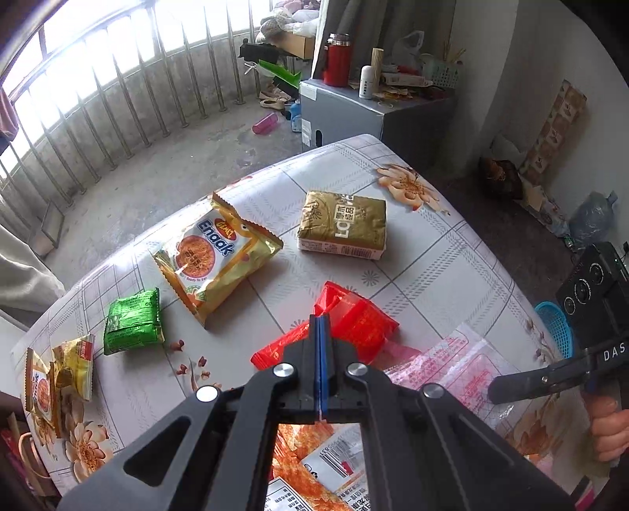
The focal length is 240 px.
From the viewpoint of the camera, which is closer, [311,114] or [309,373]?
[309,373]

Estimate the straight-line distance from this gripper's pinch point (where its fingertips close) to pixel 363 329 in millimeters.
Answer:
48

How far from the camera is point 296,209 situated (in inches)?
9.76

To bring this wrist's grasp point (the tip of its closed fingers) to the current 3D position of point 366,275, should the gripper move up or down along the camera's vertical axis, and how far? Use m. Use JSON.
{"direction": "up", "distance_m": 0.025}

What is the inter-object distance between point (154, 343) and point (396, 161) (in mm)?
354

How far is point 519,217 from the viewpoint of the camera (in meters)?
0.864

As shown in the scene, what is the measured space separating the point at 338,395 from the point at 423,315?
150mm

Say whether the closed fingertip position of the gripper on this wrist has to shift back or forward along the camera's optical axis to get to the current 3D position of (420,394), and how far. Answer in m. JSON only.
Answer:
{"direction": "back", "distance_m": 0.065}

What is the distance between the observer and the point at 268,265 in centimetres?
21.6

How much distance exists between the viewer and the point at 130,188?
985mm

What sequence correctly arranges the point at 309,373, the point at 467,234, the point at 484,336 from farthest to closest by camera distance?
the point at 467,234 → the point at 484,336 → the point at 309,373

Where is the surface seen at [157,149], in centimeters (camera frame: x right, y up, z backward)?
(-98.2, 71.8, -115.4)

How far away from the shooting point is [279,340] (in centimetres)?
17.7

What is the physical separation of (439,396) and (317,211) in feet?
0.581

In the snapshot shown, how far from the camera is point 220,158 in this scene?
40.94 inches

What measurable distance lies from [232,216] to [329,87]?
649mm

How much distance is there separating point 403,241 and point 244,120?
4.672ft

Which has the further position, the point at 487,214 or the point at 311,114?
the point at 487,214

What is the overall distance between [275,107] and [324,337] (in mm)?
1595

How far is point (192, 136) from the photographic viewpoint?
3.895 feet

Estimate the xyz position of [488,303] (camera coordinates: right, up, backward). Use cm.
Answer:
(17.1, -3.8, -19.2)

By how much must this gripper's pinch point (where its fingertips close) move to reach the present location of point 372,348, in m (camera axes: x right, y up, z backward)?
(0.040, -0.023, -0.028)

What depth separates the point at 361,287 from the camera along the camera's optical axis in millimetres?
206

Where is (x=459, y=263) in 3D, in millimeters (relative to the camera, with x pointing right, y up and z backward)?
(147, 2, -214)

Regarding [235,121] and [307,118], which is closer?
[307,118]

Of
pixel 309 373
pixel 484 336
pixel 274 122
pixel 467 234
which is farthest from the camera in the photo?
pixel 274 122

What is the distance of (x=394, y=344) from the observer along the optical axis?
17.9 centimetres
